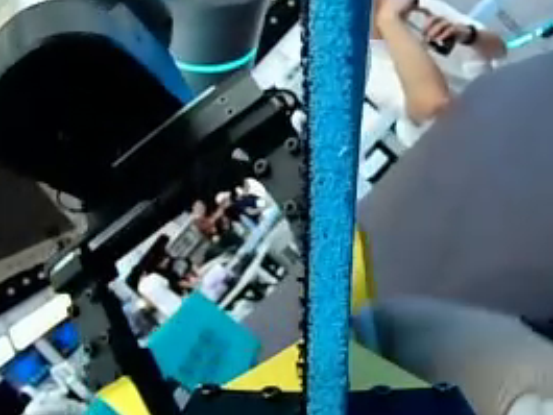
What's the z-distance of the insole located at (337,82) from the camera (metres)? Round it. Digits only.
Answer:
0.05
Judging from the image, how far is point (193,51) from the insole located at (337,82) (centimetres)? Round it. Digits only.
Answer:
30
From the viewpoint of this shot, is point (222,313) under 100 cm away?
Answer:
yes
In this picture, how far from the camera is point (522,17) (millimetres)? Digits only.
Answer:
2990
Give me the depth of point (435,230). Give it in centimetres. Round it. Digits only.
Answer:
44
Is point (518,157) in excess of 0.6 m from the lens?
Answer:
no
